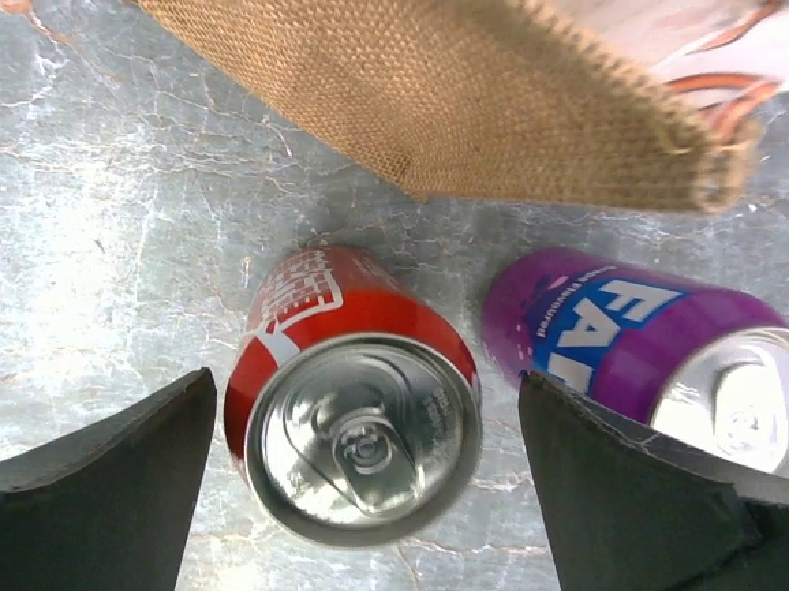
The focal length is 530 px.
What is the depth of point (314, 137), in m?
0.21
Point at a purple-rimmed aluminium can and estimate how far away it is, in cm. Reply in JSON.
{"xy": [690, 358], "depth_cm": 12.8}
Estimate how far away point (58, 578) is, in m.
0.07
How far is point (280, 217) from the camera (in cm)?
21.4
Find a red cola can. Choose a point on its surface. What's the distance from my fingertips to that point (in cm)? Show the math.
Where the fingertips would meet: at (366, 389), depth ~ 14.9 cm
Red cola can: at (352, 422), depth ~ 11.7 cm
Forward = object depth - fingertip depth = 11.7 - 14.9 = -3.2 cm
Right of the fingertips ~ -0.2 cm
Down from the fingertips ~ 0.3 cm
Straight-line distance = sqrt(forward**2 + right**2 + down**2) = sqrt((-3.2)**2 + (-0.2)**2 + 0.3**2) = 3.2 cm
